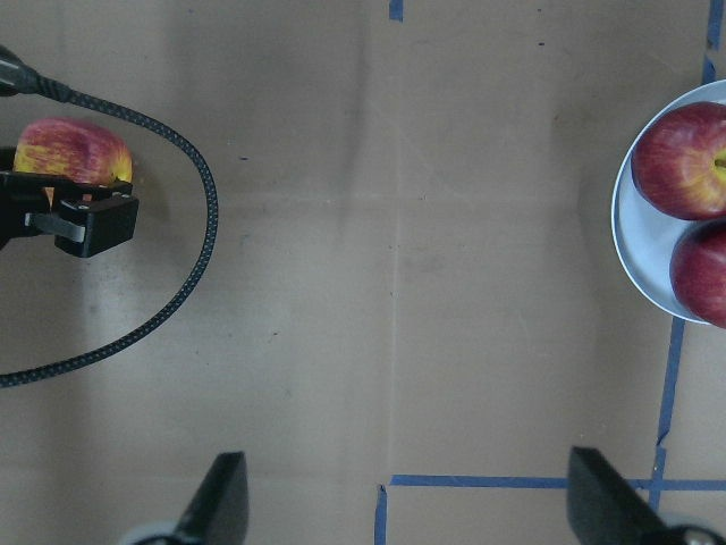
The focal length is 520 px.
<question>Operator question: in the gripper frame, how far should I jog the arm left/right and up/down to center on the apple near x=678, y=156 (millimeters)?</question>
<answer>Right 190 millimeters; up 117 millimeters.</answer>
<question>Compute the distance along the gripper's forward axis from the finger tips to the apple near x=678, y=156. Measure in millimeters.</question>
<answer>188 millimeters.</answer>
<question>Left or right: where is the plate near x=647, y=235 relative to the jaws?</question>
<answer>Right.</answer>
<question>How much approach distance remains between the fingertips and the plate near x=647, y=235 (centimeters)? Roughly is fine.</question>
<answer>25 centimeters.</answer>
